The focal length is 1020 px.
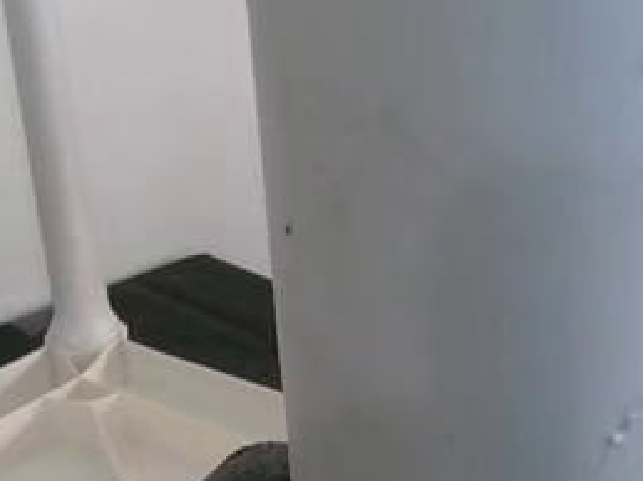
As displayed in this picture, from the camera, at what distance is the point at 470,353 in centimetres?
6.4

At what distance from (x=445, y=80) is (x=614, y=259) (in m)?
0.016

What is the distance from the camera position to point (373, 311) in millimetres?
66

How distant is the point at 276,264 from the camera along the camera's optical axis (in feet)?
0.245

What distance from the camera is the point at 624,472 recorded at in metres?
0.067

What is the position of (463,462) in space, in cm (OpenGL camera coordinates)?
(0.9, -1.5, -6.5)

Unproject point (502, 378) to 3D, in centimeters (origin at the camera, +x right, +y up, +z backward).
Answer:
(1.2, -0.9, -6.4)

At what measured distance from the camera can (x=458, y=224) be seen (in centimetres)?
6.2

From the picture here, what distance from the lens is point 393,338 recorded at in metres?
0.066

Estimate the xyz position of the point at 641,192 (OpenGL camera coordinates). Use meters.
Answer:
(0.020, 0.003, -0.064)

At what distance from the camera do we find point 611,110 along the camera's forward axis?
0.202 ft

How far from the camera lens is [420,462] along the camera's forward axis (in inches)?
2.62

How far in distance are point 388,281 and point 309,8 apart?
0.018 meters

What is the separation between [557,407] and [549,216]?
13mm

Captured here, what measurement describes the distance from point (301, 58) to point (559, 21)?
0.017 meters

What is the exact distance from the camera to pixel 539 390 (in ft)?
0.209
